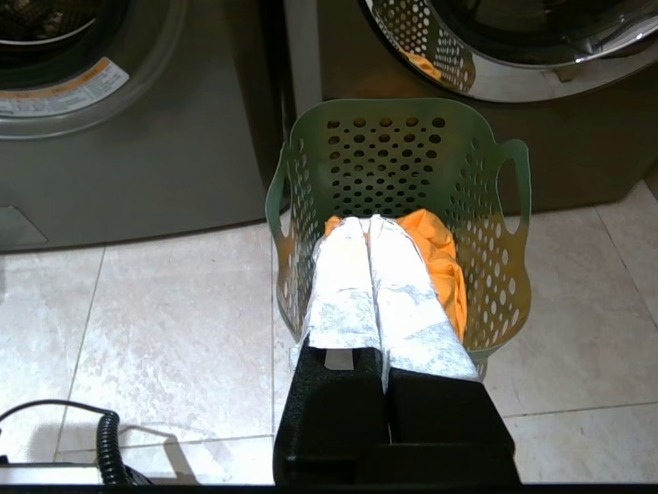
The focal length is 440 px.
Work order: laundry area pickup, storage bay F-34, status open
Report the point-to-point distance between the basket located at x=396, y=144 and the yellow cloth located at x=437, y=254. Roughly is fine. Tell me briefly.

My estimate is 182 mm.

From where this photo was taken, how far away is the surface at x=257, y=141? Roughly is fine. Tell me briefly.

It's about 726 mm away.

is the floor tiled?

yes, light tiles

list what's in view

A perforated laundry basket with cloth in it, two front-loading machines, a tiled floor, a coiled cable and the gripper.

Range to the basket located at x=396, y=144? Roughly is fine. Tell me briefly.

Close to 688 mm.

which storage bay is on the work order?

The work order lists storage bay F-34.

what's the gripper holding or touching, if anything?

can't tell for sure, fingertips are over the orange cloth

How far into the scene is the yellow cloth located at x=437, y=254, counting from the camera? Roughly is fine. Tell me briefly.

Around 670 mm.

